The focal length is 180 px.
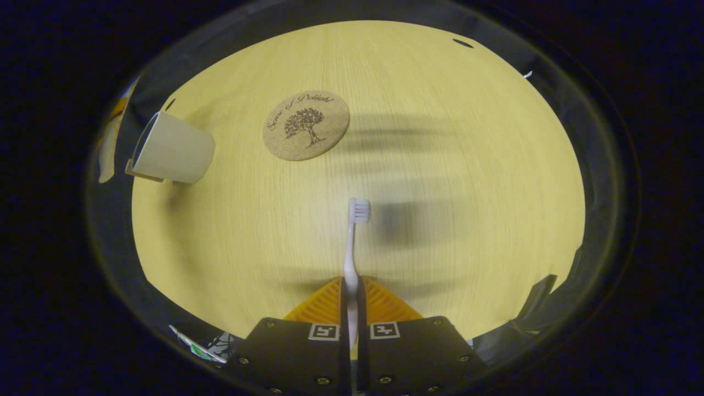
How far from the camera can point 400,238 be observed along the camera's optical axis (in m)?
0.135

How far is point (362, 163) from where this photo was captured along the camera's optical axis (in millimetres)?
143

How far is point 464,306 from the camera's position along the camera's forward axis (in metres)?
0.121

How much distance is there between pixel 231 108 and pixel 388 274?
29.6 centimetres

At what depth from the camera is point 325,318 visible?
7.9cm

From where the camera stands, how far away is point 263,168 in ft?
0.504

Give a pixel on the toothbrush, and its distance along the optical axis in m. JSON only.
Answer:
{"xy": [351, 268], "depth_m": 0.135}

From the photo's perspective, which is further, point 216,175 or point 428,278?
point 216,175

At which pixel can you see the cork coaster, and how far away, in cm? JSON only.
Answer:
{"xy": [306, 125], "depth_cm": 14.9}

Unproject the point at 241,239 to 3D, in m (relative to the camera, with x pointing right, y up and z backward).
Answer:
(-0.114, -0.043, -0.151)

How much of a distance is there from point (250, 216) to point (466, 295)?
0.229m

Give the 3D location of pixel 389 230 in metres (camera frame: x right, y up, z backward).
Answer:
(0.029, -0.026, -0.136)

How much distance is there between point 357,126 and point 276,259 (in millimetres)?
157

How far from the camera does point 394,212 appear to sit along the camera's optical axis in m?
0.137

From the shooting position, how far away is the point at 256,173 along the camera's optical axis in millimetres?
154

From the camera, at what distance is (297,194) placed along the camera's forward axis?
0.147m

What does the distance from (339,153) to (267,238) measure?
0.110 meters

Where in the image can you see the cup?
(172,148)
